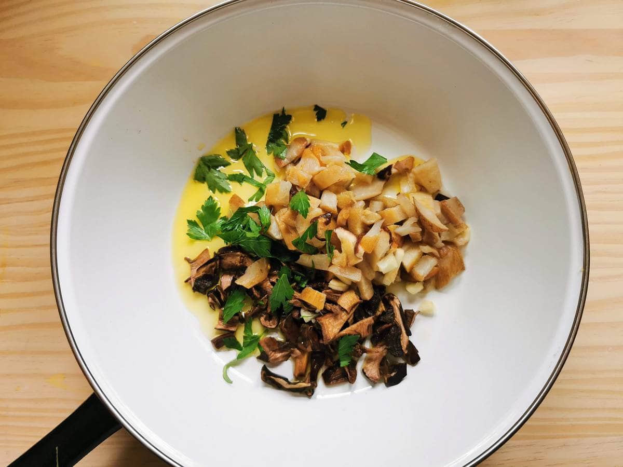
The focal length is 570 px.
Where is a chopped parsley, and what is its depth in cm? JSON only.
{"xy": [242, 348], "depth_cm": 32.7}
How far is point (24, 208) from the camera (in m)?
0.33
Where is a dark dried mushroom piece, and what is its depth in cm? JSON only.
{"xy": [398, 325], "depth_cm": 31.4}
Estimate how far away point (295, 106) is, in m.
0.35
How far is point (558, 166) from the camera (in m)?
0.28
